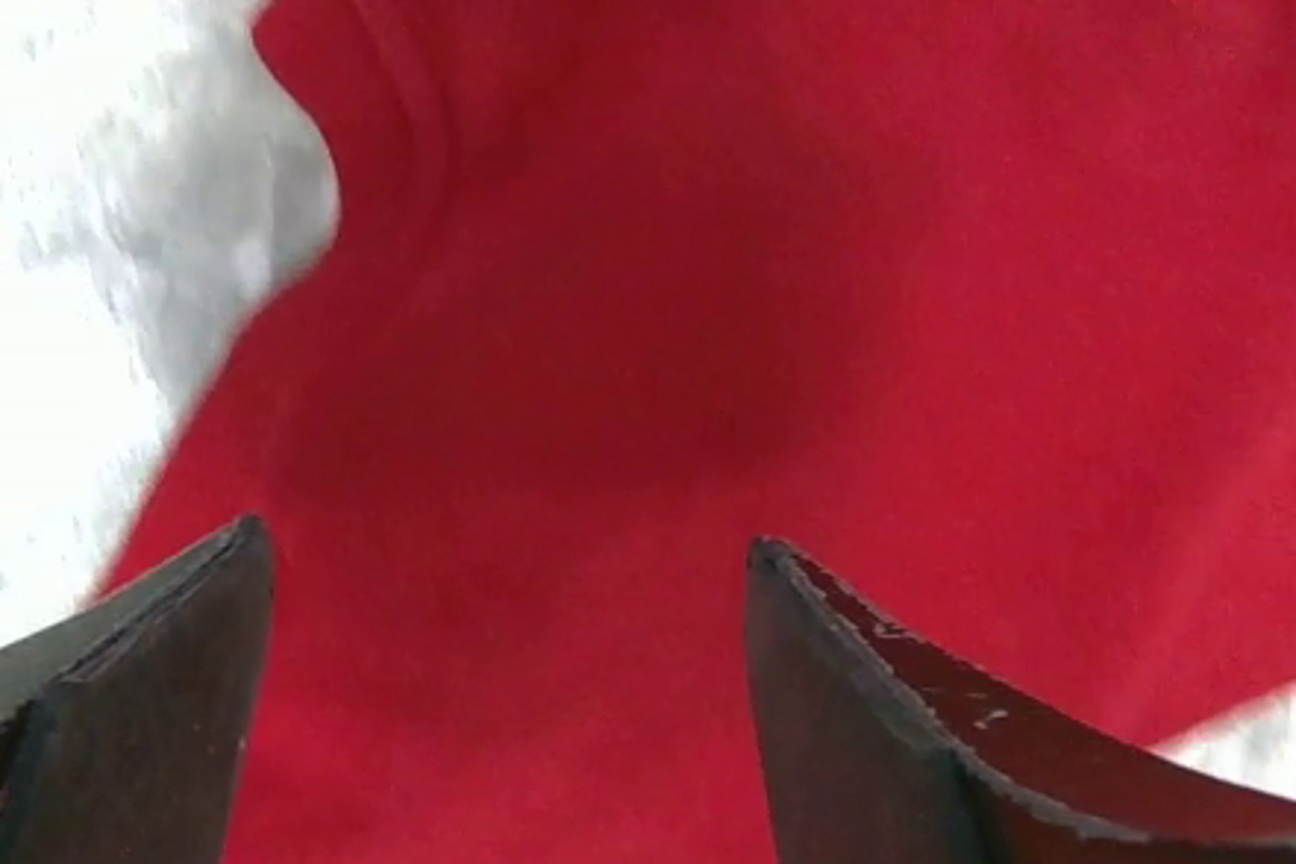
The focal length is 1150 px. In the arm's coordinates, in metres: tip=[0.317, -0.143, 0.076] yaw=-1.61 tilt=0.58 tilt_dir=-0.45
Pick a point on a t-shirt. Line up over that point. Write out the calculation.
T-shirt: at (912, 142)
Going straight down, the gripper lands at: (447, 433)
Error right in the image ≈ 0.077 m
Error up in the image ≈ 0.046 m
Image right, in the arm's axes = (cos(yaw), sin(yaw)) = (cos(-1.61), sin(-1.61)) = (-0.039, -0.999)
Image up, in the arm's axes = (-sin(yaw), cos(yaw)) = (0.999, -0.039)
Move = error right × image right + error up × image up = 0.077 × (-0.039, -0.999) + 0.046 × (0.999, -0.039) = (0.043, -0.079) m
Target = tip + move = (0.317, -0.143) + (0.043, -0.079) = (0.360, -0.222) m
Length of the move = √(0.043² + (-0.079)²) = 0.090 m
Lined up before the move (within 0.02 m)? 0.090 ≥ 0.02, so no
